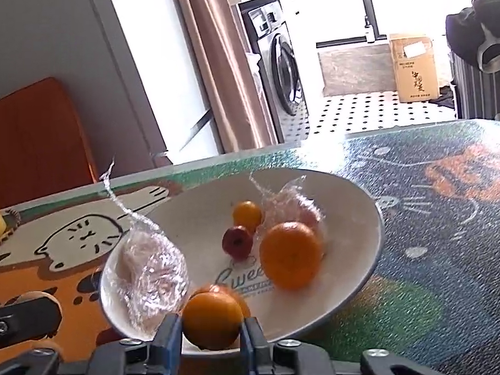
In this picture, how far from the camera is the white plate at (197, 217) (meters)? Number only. 0.359
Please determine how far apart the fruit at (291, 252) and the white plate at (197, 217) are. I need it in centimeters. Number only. 12.3
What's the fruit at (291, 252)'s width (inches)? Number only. 1.6
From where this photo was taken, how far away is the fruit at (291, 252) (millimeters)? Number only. 257
